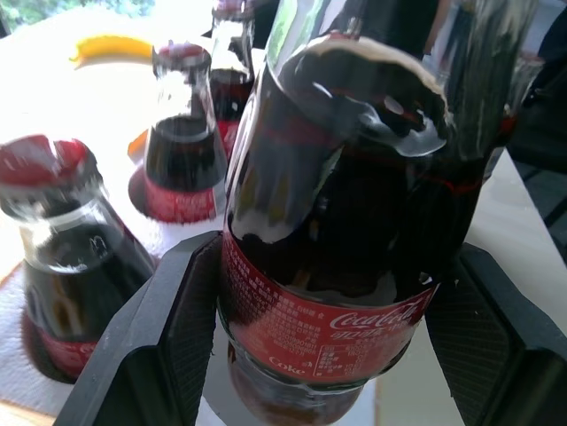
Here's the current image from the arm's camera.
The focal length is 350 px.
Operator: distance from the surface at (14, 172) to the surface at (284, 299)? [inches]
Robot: Approximately 3.4 inches.
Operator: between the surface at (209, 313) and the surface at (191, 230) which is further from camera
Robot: The surface at (191, 230).
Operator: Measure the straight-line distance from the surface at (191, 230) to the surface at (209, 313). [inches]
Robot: Approximately 5.0 inches.
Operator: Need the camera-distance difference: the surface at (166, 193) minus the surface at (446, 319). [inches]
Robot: Approximately 4.7 inches.
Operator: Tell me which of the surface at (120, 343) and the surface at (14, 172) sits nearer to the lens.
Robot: The surface at (120, 343).
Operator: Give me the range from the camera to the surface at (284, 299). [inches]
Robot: Approximately 2.6 inches.
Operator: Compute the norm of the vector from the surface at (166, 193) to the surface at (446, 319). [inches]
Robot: Approximately 6.3 inches.
